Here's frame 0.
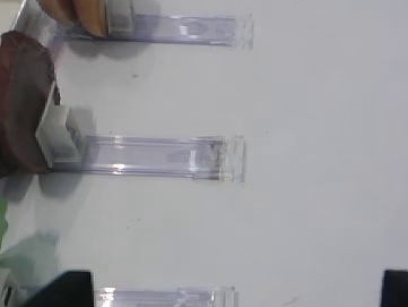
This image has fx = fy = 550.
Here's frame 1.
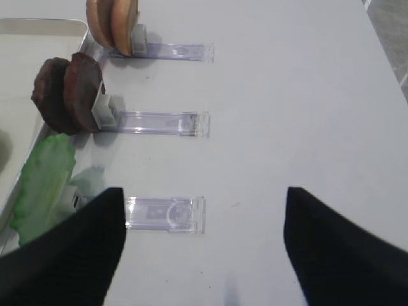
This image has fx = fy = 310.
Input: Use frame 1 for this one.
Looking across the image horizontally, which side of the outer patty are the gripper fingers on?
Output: Right.
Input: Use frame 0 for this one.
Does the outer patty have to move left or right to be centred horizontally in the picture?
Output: Right.
